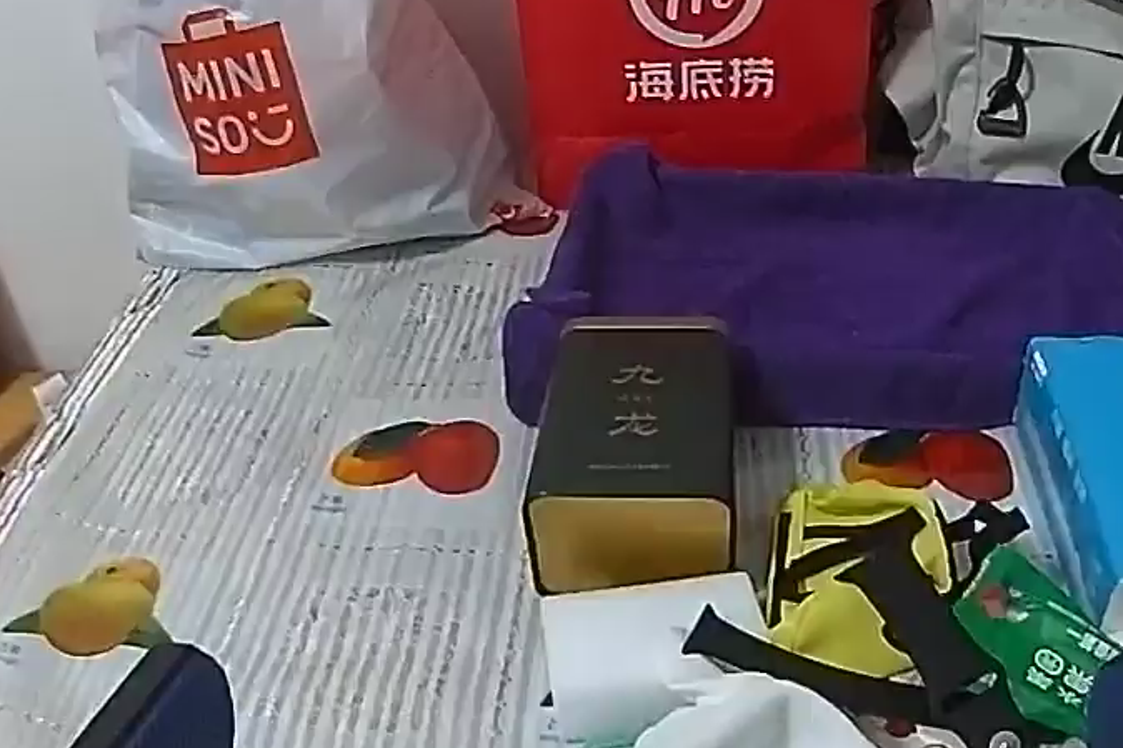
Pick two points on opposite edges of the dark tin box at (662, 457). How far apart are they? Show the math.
Real span ~ 7.9 cm
Endpoints: (532, 457), (735, 457)
Span in the image = 735 - 532 = 203 px
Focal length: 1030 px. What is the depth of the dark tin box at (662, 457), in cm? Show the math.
Depth = focal length * real span / span in the image = 1030 * 7.9 / 203 = 40.1 cm
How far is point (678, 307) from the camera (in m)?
0.58
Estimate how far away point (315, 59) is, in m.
0.53
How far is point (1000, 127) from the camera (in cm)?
63.5
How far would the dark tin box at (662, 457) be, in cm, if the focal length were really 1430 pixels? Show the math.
Depth = focal length * real span / span in the image = 1430 * 7.9 / 203 = 55.7 cm
